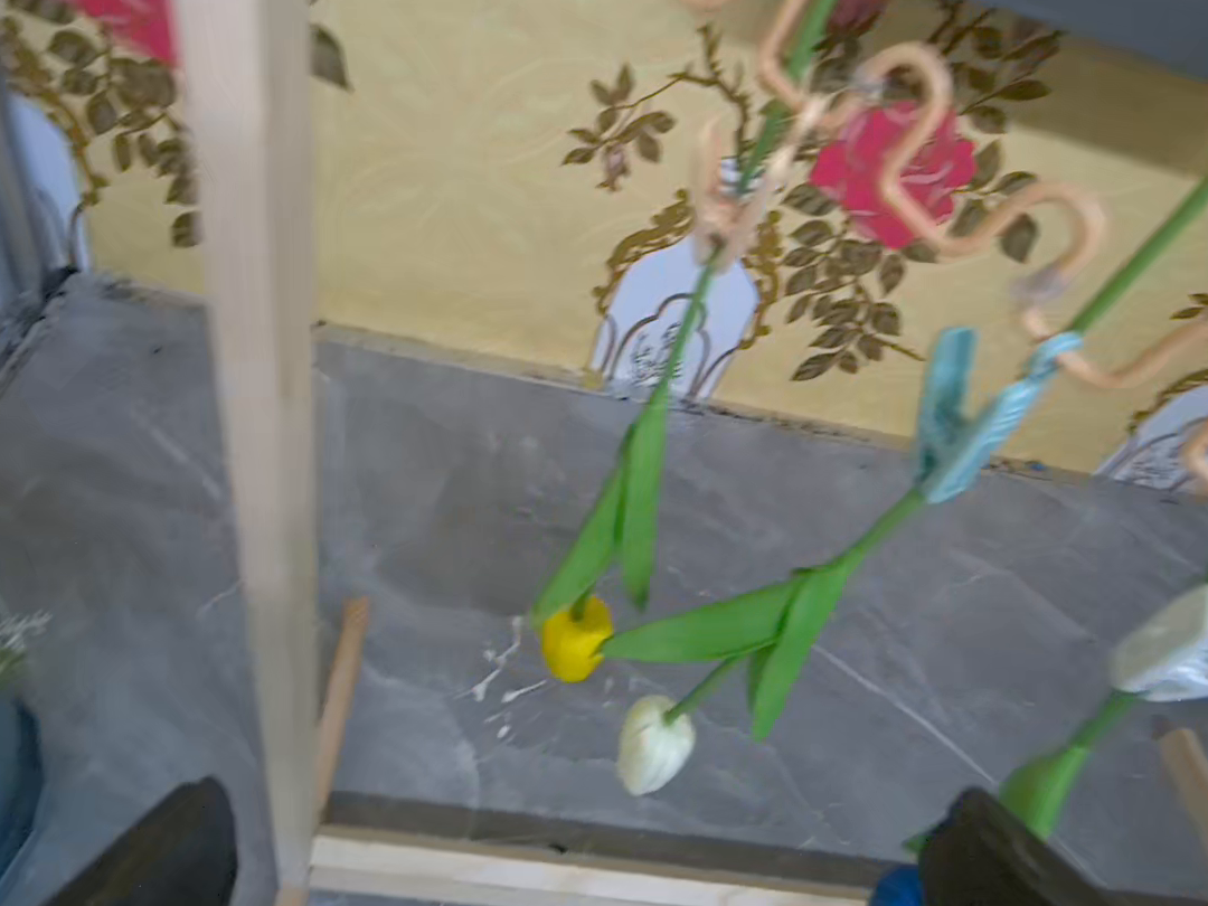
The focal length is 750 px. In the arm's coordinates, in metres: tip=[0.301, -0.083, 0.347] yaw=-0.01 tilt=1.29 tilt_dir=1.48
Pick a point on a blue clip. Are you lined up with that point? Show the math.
Blue clip: at (964, 425)
Going straight down, the gripper lands: below the picture
Offset right in the picture ≈ 0.140 m
Offset up in the picture ≈ 0.134 m
Picture right, in the arm's axes = (cos(yaw), sin(yaw)) = (cos(-0.01), sin(-0.01)) = (1.000, -0.010)
Picture up, in the arm's axes = (-sin(yaw), cos(yaw)) = (0.010, 1.000)
Move = offset right × picture right + offset up × picture up = 0.140 × (1.000, -0.010) + 0.134 × (0.010, 1.000) = (0.141, 0.133) m
New position = tip + move = (0.301, -0.083) + (0.141, 0.133) = (0.442, 0.050) m
Length of the move = √(0.141² + 0.133²) = 0.194 m
Lined up (within 0.02 m)? 0.194 ≥ 0.02, so no
